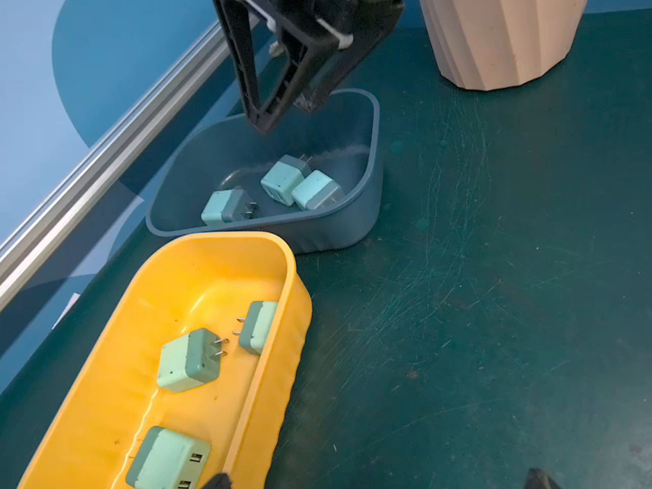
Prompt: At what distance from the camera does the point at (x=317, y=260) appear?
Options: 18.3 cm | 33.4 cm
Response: 33.4 cm

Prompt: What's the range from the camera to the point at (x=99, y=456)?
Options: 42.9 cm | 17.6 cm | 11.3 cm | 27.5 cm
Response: 27.5 cm

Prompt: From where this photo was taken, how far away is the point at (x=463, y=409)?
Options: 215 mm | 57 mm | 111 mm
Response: 215 mm

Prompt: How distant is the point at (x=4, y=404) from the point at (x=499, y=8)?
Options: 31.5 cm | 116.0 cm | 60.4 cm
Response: 60.4 cm

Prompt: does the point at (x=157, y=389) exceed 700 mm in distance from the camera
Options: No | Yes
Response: No

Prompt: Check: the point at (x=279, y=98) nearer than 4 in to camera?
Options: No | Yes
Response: No

